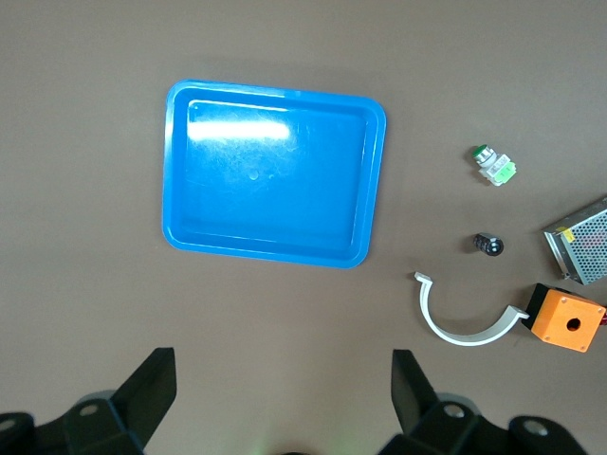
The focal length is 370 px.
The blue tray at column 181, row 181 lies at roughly 59.6 cm from the camera.
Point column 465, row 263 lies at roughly 61.0 cm from the camera.
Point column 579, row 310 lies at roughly 55.6 cm from the camera.
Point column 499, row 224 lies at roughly 59.6 cm from the camera.
